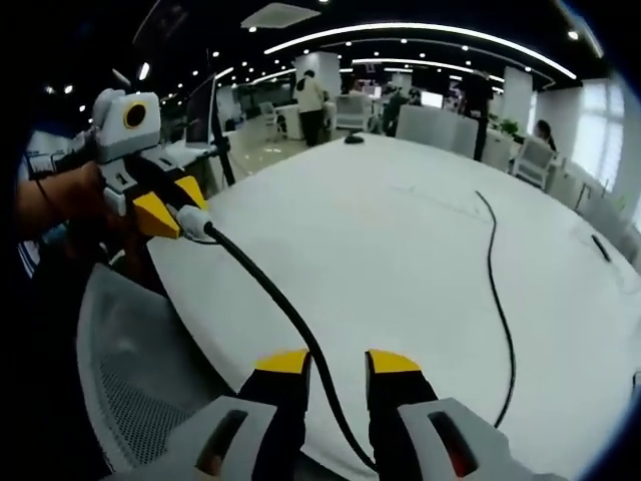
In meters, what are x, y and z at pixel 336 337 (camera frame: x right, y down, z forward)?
(0.008, 0.116, 0.262)

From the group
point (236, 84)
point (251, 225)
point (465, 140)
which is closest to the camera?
point (251, 225)

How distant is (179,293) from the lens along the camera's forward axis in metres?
0.320

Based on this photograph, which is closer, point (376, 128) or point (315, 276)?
point (315, 276)

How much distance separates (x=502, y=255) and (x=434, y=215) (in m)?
0.191

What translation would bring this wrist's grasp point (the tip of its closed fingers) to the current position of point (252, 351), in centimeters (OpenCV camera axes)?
(-10.7, 7.6, 12.2)

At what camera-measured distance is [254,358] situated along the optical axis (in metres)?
0.240

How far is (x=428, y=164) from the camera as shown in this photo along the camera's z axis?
72.7 centimetres

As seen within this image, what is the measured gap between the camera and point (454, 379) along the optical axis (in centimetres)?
19.7

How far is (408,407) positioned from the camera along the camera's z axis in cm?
5.3

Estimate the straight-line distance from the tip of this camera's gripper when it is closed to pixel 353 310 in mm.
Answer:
171

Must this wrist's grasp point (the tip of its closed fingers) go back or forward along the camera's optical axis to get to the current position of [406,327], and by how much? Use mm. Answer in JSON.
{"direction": "forward", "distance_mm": 139}

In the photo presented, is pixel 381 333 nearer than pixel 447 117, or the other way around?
pixel 381 333

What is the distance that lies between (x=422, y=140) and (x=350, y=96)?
2112 millimetres

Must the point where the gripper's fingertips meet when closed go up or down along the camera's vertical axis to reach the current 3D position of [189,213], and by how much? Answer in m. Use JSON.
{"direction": "up", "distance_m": 0.086}

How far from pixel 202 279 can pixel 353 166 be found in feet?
1.931

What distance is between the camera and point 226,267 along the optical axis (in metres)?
0.367

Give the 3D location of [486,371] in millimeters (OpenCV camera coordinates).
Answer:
(213, 166, 192)

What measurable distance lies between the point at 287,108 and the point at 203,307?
171.60 inches

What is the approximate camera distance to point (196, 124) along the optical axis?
54.5 centimetres

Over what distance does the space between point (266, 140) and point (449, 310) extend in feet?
16.127

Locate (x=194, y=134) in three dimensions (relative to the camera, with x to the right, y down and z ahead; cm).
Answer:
(-49.6, -41.9, 58.0)

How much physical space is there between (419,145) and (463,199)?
1.936ft

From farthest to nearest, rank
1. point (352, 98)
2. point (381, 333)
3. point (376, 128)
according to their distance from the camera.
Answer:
point (376, 128), point (352, 98), point (381, 333)

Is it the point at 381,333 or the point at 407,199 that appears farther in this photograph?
the point at 407,199

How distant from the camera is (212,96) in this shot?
0.427 meters

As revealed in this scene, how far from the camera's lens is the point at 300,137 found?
377.4 cm
